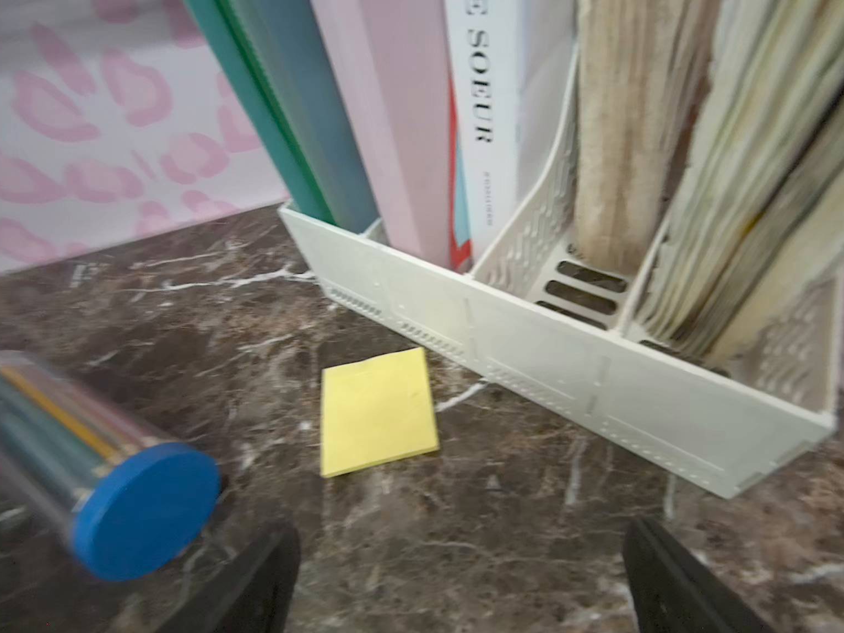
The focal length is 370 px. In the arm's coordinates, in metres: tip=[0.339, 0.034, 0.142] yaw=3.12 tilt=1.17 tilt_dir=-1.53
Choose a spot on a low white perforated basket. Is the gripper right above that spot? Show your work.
Low white perforated basket: at (719, 428)
Spot straight below the gripper: (494, 606)
Error right in the picture ≈ 0.112 m
Error up in the picture ≈ 0.056 m
Picture right, in the arm's axes = (cos(yaw), sin(yaw)) = (cos(3.12), sin(3.12)) = (-1.000, 0.022)
Picture up, in the arm's axes = (-sin(yaw), cos(yaw)) = (-0.022, -1.000)
Move = error right × picture right + error up × picture up = 0.112 × (-1.000, 0.022) + 0.056 × (-0.022, -1.000) = (-0.113, -0.054) m
New position = tip + move = (0.339, 0.034) + (-0.113, -0.054) = (0.226, -0.020) m
Distance to move = √((-0.113)² + (-0.054)²) = 0.125 m
Lined up (within 0.02 m)? 0.125 ≥ 0.02, so no
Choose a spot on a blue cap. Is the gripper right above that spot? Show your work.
Blue cap: at (142, 515)
Spot straight below the gripper: (494, 606)
Error right in the picture ≈ -0.185 m
Error up in the picture ≈ 0.034 m
Picture right, in the arm's axes = (cos(yaw), sin(yaw)) = (cos(3.12), sin(3.12)) = (-1.000, 0.022)
Picture up, in the arm's axes = (-sin(yaw), cos(yaw)) = (-0.022, -1.000)
Move = error right × picture right + error up × picture up = -0.185 × (-1.000, 0.022) + 0.034 × (-0.022, -1.000) = (0.184, -0.038) m
New position = tip + move = (0.339, 0.034) + (0.184, -0.038) = (0.523, -0.004) m
Distance to move = √(0.184² + (-0.038)²) = 0.188 m
Lined up (within 0.02 m)? 0.188 ≥ 0.02, so no
